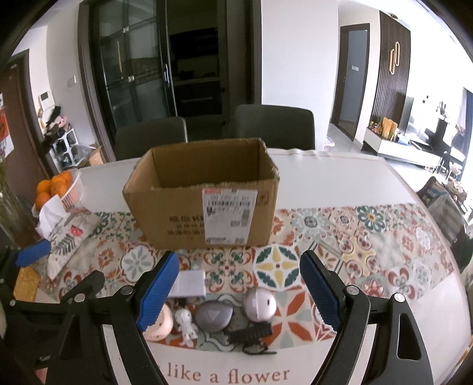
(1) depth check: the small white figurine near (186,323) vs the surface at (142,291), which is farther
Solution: small white figurine near (186,323)
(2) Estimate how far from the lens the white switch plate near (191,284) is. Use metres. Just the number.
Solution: 0.272
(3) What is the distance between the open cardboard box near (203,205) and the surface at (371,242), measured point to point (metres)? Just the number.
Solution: 0.369
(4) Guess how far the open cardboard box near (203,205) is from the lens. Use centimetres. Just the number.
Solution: 25.7
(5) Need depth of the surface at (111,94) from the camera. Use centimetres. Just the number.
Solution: 114.8
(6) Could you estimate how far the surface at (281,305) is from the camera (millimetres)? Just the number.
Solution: 259
